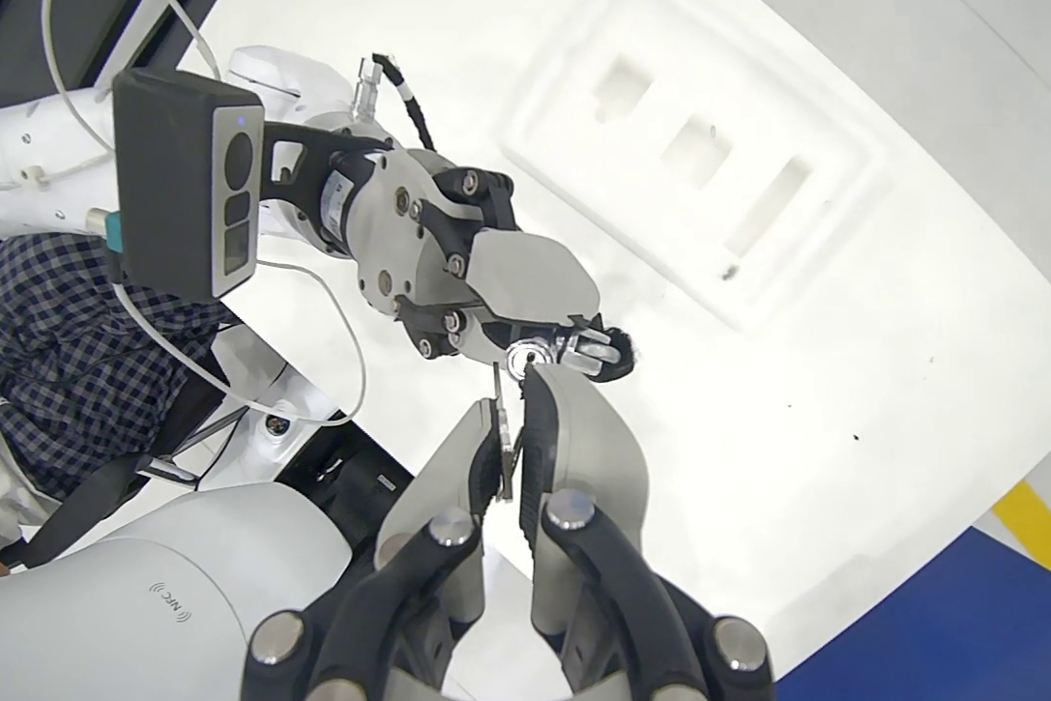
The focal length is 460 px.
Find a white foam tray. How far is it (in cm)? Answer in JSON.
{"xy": [872, 158], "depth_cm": 39.8}
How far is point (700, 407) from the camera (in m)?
0.49
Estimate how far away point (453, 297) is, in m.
0.20
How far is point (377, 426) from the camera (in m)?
0.54
